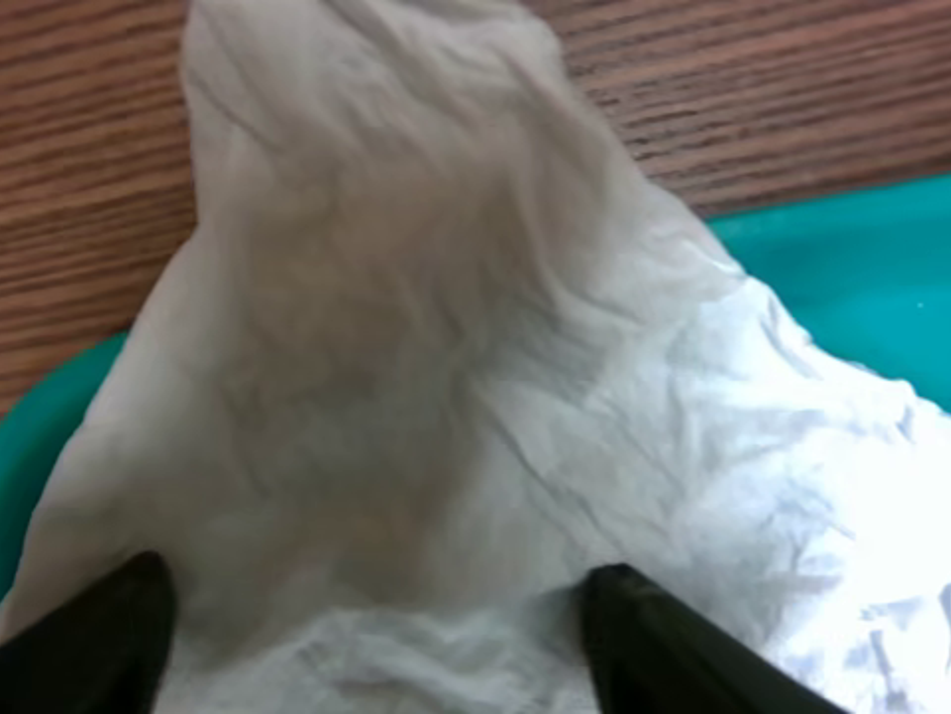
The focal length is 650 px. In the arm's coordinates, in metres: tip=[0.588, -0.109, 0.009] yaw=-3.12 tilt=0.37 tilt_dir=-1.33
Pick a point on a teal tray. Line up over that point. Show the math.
Teal tray: pixel (884, 260)
Where the gripper would land: (376, 586)
Offset right in the image ≈ 0.069 m
Offset up in the image ≈ 0.049 m
Image right, in the arm's axes = (cos(yaw), sin(yaw)) = (cos(-3.12), sin(-3.12)) = (-1.000, -0.022)
Image up, in the arm's axes = (-sin(yaw), cos(yaw)) = (0.022, -1.000)
Move = offset right · image right + offset up · image up = 0.069 · (-1.000, -0.022) + 0.049 · (0.022, -1.000) = (-0.068, -0.051) m
New position = tip + move = (0.588, -0.109) + (-0.068, -0.051) = (0.520, -0.160) m
Length of the move = √((-0.068)² + (-0.051)²) = 0.085 m
Lined up before moving (within 0.02 m)? 0.085 ≥ 0.02, so no
